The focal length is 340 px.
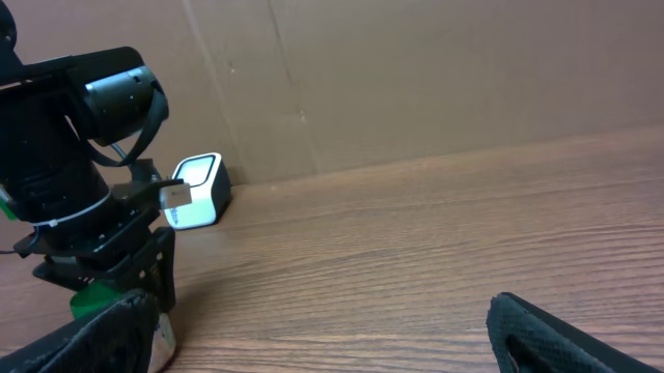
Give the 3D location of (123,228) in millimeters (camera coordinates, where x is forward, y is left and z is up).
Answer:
(268, 165, -35)

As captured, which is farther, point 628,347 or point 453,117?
point 453,117

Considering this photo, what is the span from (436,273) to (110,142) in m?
0.33

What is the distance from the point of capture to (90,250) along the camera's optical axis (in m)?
0.25

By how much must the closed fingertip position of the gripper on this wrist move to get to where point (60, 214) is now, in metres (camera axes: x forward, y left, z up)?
(0.153, 0.199, 0.012)

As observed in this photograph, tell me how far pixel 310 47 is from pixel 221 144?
10.32 inches

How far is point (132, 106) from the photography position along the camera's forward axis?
268mm

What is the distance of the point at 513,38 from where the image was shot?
1.643 ft

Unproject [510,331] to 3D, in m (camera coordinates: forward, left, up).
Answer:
(0.085, -0.047, -0.037)

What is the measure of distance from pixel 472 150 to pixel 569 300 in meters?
0.35

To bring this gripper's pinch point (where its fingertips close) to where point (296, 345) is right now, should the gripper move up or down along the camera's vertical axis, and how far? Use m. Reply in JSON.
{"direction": "down", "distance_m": 0.114}

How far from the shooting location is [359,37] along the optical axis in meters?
0.54

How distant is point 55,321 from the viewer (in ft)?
1.40

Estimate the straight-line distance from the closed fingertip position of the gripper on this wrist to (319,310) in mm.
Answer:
265

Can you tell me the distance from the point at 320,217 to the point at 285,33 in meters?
0.31

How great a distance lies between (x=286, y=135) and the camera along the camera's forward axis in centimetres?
63.6

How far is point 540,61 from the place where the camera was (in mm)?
509

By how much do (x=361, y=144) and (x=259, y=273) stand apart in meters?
0.31

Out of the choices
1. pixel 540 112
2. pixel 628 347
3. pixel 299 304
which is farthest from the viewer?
pixel 540 112

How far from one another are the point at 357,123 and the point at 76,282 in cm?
45.7

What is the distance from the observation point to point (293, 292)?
1.230ft

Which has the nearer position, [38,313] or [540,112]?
[38,313]

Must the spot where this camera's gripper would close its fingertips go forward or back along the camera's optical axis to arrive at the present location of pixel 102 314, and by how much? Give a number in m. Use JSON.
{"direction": "back", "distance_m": 0.021}

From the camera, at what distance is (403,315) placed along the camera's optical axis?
313mm

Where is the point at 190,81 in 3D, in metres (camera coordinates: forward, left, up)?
(0.618, 0.256, 0.192)

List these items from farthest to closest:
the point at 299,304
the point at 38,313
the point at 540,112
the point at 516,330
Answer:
the point at 540,112
the point at 38,313
the point at 299,304
the point at 516,330
